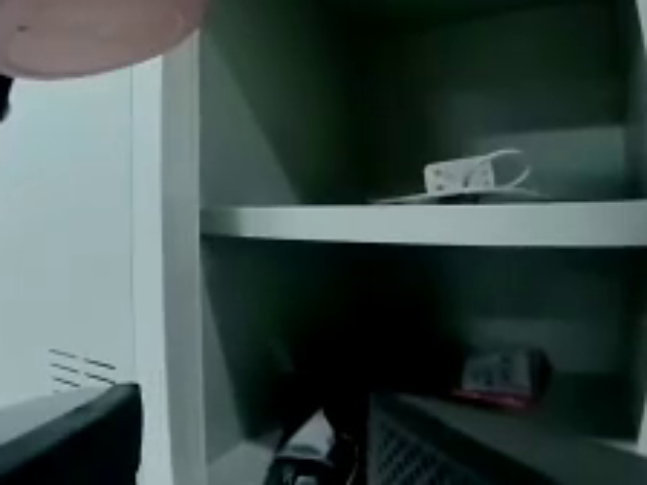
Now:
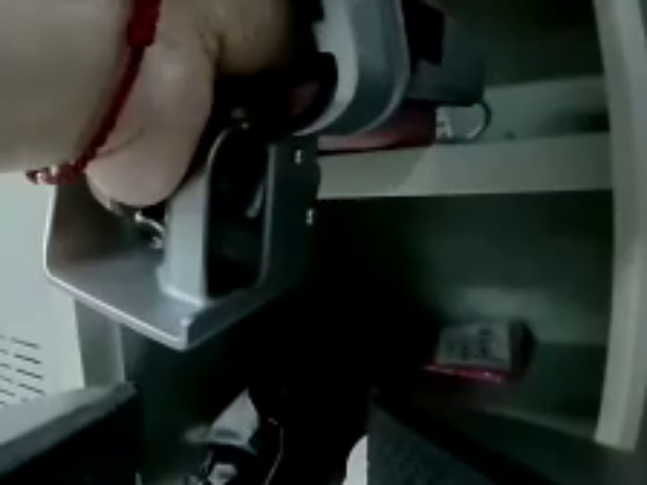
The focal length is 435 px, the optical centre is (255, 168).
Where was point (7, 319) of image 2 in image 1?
[82, 339]
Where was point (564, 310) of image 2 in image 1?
[582, 343]
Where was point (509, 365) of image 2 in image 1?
[529, 391]
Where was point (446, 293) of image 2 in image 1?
[471, 326]
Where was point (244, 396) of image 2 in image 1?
[319, 415]
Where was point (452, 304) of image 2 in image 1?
[476, 336]
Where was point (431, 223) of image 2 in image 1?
[465, 266]
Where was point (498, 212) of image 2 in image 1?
[522, 249]
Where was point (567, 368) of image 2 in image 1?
[584, 396]
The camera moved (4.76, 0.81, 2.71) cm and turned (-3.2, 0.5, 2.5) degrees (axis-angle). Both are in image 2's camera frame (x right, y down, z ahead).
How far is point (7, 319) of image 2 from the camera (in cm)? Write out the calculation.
In image 1: (82, 339)
Lens distortion: too large to triangulate
Depth by eye: about 26.7 cm
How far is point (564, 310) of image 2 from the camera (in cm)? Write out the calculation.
In image 1: (582, 343)
Lens distortion: too large to triangulate
Depth by eye: about 41.1 cm
